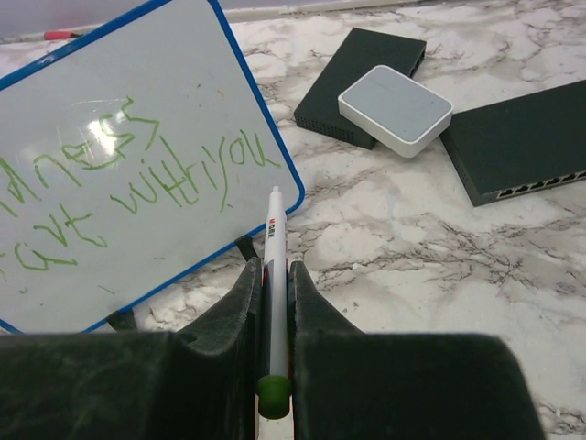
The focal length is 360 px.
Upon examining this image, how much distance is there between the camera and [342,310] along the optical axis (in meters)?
0.332

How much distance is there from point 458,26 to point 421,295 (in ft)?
1.220

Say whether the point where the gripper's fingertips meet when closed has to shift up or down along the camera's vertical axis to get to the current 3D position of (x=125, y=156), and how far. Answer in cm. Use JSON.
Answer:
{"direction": "up", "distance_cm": 7.2}

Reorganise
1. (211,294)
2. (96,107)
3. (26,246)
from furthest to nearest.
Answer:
1. (211,294)
2. (26,246)
3. (96,107)

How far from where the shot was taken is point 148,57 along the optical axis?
0.836ft

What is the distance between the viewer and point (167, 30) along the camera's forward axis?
0.251 metres

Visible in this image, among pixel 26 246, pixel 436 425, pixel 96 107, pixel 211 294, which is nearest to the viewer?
pixel 436 425

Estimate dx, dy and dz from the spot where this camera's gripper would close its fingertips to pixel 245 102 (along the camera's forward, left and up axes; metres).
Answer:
(0.147, 0.035, 0.119)

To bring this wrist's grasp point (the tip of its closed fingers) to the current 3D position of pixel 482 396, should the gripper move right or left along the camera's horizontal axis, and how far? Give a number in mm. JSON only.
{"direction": "right", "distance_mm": 22}

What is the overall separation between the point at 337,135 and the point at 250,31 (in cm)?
26.5

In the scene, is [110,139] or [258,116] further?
[258,116]

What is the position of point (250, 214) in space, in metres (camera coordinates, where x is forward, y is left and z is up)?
(0.351, 0.044, 0.008)

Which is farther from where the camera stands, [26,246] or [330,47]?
[330,47]

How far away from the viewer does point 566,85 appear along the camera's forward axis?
1.196 feet

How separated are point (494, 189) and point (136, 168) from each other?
31.6cm

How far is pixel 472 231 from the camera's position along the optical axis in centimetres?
34.1

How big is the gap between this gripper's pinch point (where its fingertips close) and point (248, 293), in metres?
0.043

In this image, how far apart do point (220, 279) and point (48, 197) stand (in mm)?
167

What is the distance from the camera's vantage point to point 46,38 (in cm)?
66.3

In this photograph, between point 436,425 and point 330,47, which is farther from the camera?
point 330,47

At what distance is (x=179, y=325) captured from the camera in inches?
13.99

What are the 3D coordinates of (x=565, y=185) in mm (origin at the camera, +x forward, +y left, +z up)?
(344, -261, 36)

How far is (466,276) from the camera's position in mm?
324

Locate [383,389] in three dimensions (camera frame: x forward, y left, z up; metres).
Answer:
(0.031, -0.008, -0.015)

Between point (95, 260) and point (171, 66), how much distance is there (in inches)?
7.09

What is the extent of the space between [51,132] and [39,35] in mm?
601

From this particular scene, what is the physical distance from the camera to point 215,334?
7.7cm
